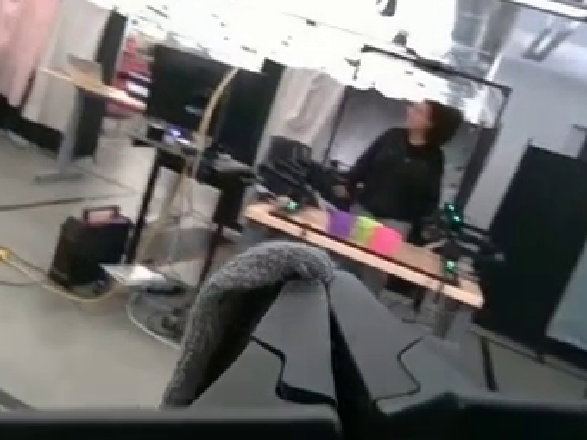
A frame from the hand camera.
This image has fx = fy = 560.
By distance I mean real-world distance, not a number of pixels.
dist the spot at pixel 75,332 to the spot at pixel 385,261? Roughly 1.75 m.
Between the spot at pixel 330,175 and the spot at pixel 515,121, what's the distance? Approximately 1.54 m.
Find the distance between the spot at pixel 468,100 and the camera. Depth: 3.53 m.
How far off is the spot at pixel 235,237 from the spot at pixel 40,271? 1.32 m or so.
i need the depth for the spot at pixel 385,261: The depth is 2.90 m.
